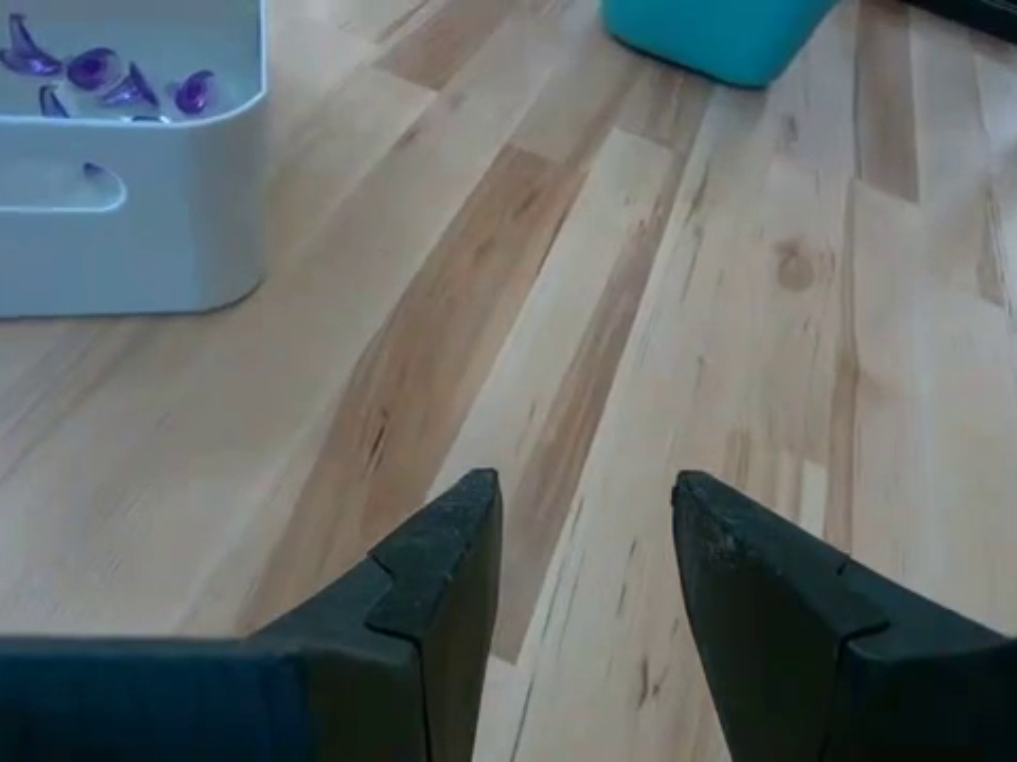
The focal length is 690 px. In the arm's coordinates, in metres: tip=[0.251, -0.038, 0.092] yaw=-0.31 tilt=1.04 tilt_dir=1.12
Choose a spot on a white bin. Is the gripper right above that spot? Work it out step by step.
White bin: at (3, 231)
Going straight down, the gripper lands at: (484, 688)
Gap right in the image: about -0.153 m
Gap up in the image: about 0.105 m
Image right, in the arm's axes = (cos(yaw), sin(yaw)) = (cos(-0.31), sin(-0.31)) = (0.952, -0.305)
Image up, in the arm's axes = (-sin(yaw), cos(yaw)) = (0.305, 0.952)
Move = gap right * image right + gap up * image up = -0.153 * (0.952, -0.305) + 0.105 * (0.305, 0.952) = (-0.114, 0.147) m
New position = tip + move = (0.251, -0.038) + (-0.114, 0.147) = (0.137, 0.109) m
Distance to move = sqrt((-0.114)^2 + 0.147^2) = 0.186 m
Lined up (within 0.02 m)? 0.186 >= 0.02, so no
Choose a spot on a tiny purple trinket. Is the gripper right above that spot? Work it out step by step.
Tiny purple trinket: at (26, 60)
Going straight down, the gripper lands at: (484, 688)
Gap right in the image: about -0.211 m
Gap up in the image: about 0.237 m
Image right, in the arm's axes = (cos(yaw), sin(yaw)) = (cos(-0.31), sin(-0.31)) = (0.952, -0.305)
Image up, in the arm's axes = (-sin(yaw), cos(yaw)) = (0.305, 0.952)
Move = gap right * image right + gap up * image up = -0.211 * (0.952, -0.305) + 0.237 * (0.305, 0.952) = (-0.129, 0.290) m
New position = tip + move = (0.251, -0.038) + (-0.129, 0.290) = (0.122, 0.252) m
Distance to move = sqrt((-0.129)^2 + 0.290^2) = 0.317 m
Lined up (within 0.02 m)? 0.317 >= 0.02, so no
